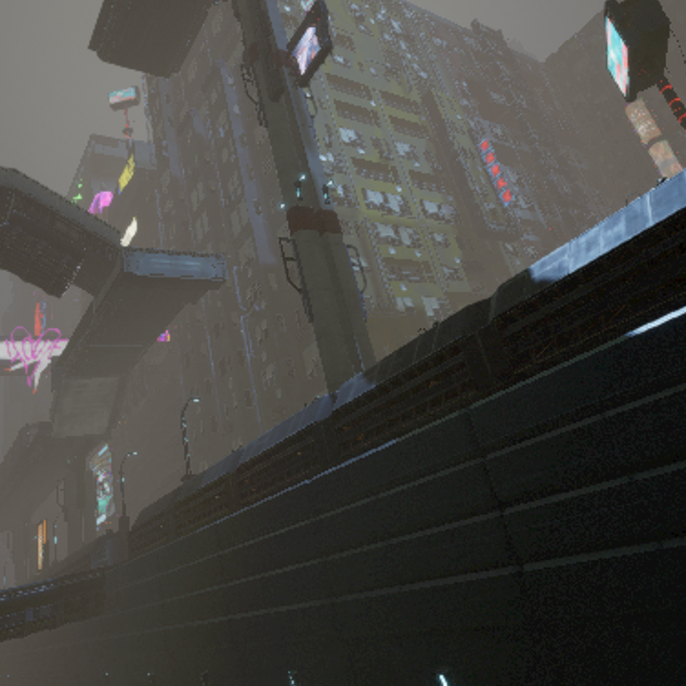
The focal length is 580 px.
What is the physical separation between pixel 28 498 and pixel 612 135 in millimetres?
79099

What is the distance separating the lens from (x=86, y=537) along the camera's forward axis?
50575 millimetres

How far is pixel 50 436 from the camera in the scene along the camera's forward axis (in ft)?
158

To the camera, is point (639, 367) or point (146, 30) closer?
point (639, 367)

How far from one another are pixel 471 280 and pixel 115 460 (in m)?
43.7

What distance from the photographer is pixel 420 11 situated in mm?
61587

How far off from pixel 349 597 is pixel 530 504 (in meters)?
6.07

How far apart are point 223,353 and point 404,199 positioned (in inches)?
725

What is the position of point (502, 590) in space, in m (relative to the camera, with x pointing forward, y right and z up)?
(11.03, 2.81, -4.24)

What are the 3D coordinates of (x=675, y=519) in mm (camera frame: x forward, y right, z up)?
(8537, 4621, -2361)

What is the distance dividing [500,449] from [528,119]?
63197 mm

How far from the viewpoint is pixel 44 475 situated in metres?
58.8

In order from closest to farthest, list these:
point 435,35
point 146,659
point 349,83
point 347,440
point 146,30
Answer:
point 347,440 < point 146,659 < point 146,30 < point 349,83 < point 435,35

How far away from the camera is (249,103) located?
43247mm

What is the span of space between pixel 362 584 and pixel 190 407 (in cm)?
3584

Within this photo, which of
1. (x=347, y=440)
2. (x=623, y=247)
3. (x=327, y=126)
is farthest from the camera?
(x=327, y=126)

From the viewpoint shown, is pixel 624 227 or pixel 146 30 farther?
pixel 146 30

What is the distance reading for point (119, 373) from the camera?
1820 inches

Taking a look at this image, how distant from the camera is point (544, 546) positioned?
1028cm

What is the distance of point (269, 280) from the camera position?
3858 centimetres

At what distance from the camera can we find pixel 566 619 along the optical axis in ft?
33.7

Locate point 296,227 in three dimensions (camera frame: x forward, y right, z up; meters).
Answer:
(21.98, -1.78, 4.55)

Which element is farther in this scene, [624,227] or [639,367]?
[624,227]
